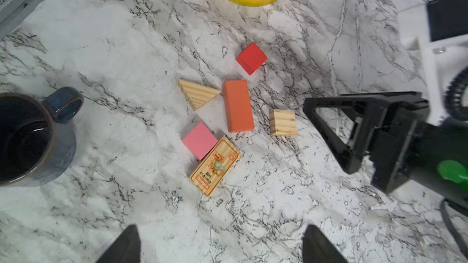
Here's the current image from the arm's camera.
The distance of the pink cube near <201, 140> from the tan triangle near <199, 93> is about 5.2 centimetres.
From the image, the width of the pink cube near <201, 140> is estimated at 3.0 centimetres.
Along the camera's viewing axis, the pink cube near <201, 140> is 28.3 centimetres out.
